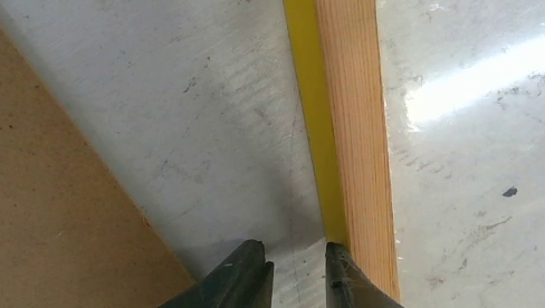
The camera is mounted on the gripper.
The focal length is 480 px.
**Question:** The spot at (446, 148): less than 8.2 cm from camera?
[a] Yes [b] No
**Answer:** b

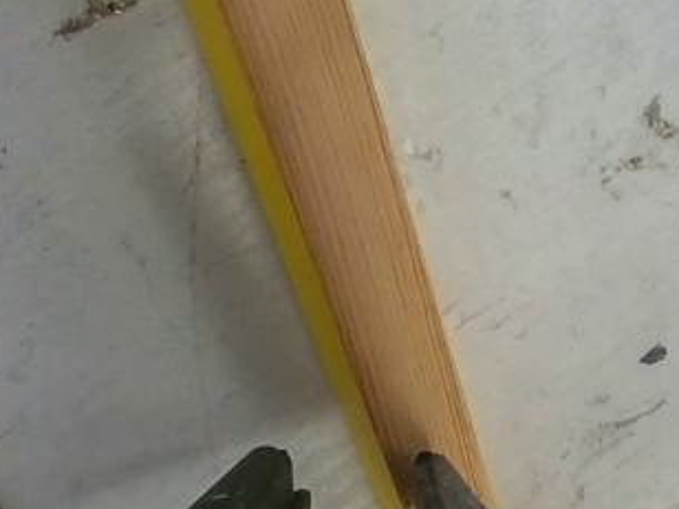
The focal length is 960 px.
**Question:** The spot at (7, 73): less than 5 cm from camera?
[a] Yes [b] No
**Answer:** b

